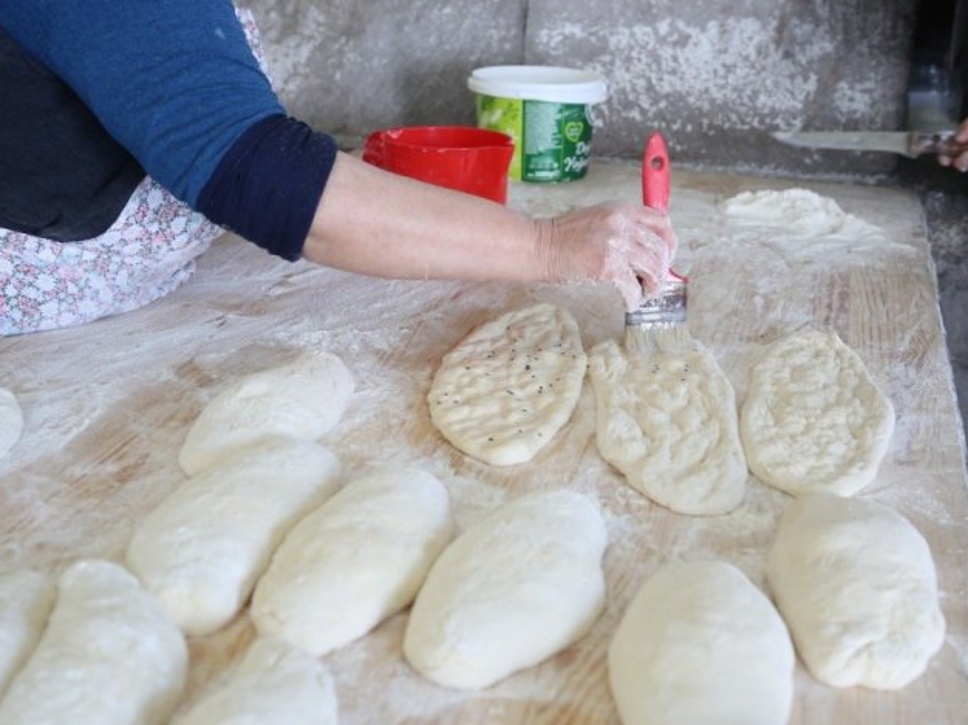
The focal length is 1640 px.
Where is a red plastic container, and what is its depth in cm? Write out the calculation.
Location: (446, 156)
Endpoints: (365, 144), (507, 167)
Size in pixels = √((507 - 365)² + (167 - 144)²) = 144 px
Physical size ≈ 17.2 cm
Distance = focal length · physical size / size in pixels = 1640 · 17.2 / 144 = 195.9 cm
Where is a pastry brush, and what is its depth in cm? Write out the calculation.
Location: (673, 294)
Endpoints: (656, 132), (659, 351)
Size in pixels = √((659 - 656)² + (351 - 132)²) = 219 px
Physical size ≈ 21.9 cm
Distance = focal length · physical size / size in pixels = 1640 · 21.9 / 219 = 164.0 cm
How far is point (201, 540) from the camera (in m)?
1.287
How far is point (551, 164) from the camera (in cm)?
216.4
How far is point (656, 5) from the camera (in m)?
2.247
